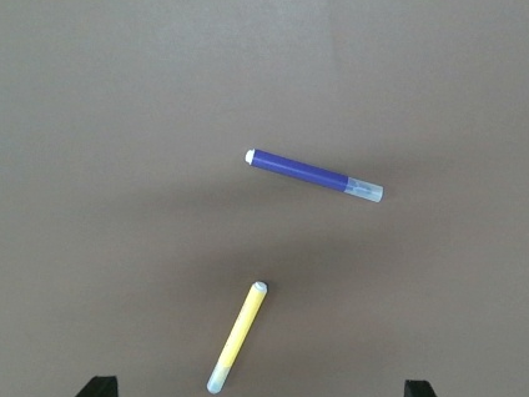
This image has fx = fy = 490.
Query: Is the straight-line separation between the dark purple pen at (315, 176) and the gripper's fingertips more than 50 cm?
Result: no
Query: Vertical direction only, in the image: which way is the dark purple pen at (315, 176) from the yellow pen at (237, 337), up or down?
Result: up
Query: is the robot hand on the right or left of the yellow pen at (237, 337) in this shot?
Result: right
